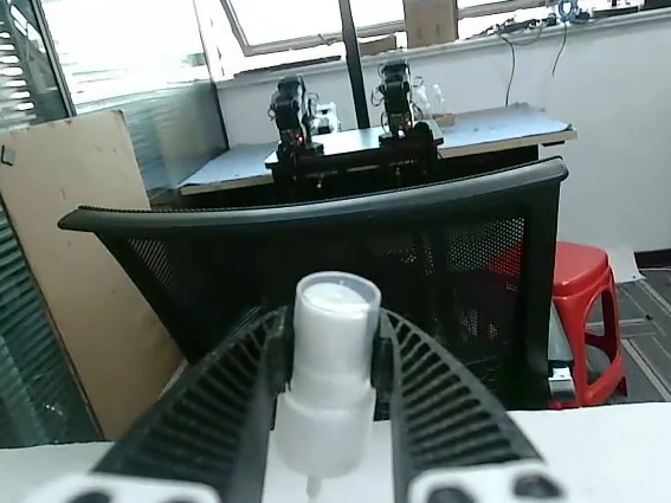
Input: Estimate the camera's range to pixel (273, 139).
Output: 227.6 centimeters.
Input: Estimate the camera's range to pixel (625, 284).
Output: 213.8 centimeters.
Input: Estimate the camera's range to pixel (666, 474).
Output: 36.8 centimeters.
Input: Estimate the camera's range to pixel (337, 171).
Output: 120.0 centimeters.
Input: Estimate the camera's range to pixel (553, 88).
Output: 203.2 centimeters.
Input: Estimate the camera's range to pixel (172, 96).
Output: 184.3 centimeters.
